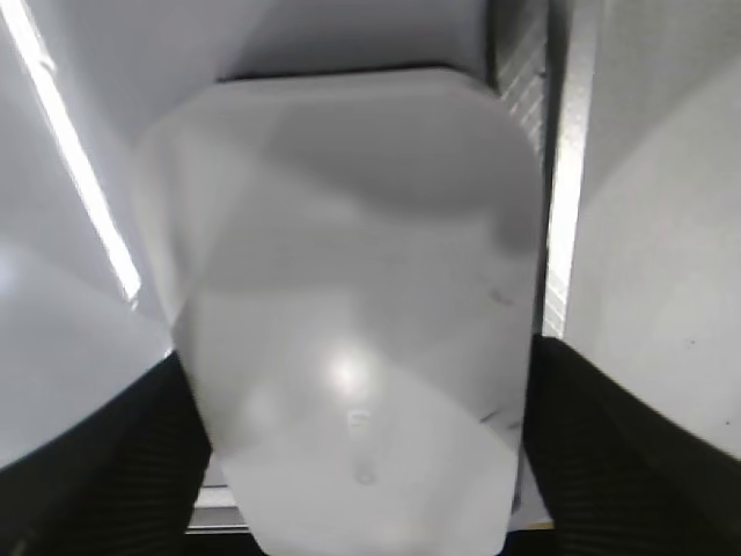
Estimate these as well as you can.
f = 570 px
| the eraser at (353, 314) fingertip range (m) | 0.035 |
